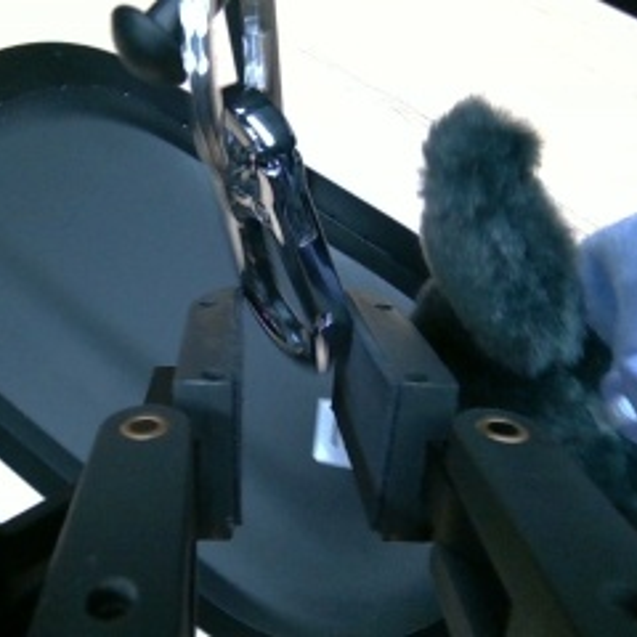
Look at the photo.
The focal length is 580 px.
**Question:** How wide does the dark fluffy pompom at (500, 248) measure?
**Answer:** roughly 19 millimeters

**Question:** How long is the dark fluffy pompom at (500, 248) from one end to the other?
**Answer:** roughly 40 millimeters

